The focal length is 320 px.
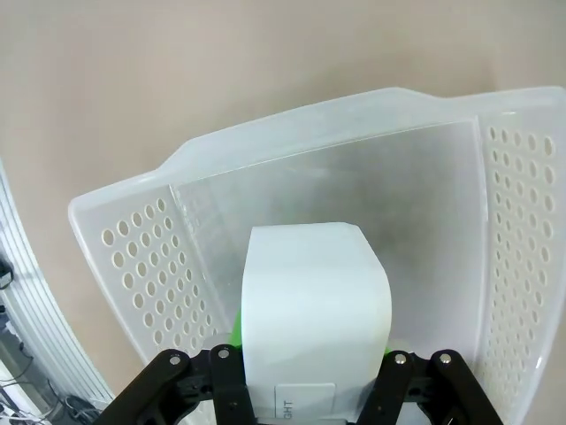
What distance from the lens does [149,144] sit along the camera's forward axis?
190mm

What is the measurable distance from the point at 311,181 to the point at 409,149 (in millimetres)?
58

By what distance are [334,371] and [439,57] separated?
6.37 inches

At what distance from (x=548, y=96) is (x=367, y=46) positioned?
0.117 meters

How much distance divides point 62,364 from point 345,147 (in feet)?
2.507

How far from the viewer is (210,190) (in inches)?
7.53

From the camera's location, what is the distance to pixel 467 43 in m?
0.139

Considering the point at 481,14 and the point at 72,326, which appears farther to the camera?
the point at 72,326

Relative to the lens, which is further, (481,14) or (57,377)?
(57,377)

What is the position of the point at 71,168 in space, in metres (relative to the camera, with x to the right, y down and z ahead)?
(-0.164, -0.039, 0.207)

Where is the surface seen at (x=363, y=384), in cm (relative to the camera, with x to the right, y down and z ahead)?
(2.6, 5.5, 9.4)

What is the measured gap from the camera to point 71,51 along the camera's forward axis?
0.174m

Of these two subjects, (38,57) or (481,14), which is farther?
(38,57)

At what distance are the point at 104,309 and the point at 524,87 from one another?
36.2cm

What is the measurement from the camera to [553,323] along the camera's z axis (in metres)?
0.105

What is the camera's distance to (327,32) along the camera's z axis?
152 millimetres

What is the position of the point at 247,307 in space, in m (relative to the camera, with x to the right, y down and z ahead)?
(-0.011, 0.025, 0.090)

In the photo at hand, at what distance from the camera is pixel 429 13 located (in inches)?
5.40

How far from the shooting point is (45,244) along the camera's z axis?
23.9 cm

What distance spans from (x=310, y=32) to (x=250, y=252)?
0.408ft

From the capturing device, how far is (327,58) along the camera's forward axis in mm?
157

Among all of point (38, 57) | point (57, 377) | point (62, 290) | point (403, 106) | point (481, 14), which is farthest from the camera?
point (57, 377)

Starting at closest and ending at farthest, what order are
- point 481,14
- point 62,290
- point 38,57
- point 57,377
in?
point 481,14 → point 38,57 → point 62,290 → point 57,377
